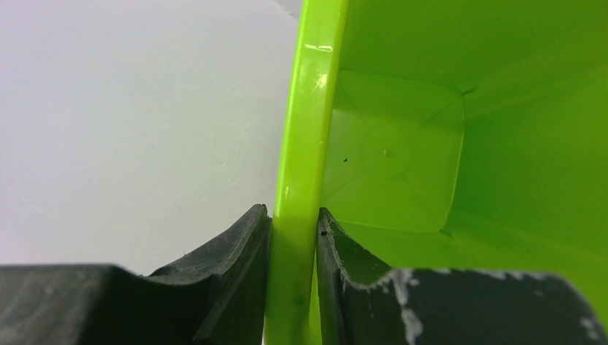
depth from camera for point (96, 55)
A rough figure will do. 40 cm
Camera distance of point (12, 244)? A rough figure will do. 35 cm
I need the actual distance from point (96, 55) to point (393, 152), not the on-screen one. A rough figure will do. 39 cm
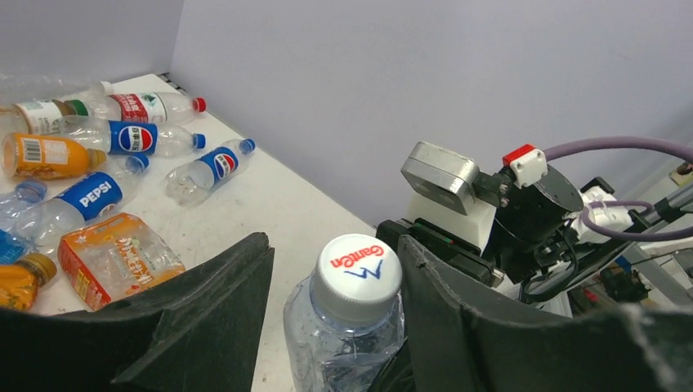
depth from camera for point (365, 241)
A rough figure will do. 13 cm
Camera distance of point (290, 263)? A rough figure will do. 66 cm
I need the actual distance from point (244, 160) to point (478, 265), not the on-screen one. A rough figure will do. 65 cm
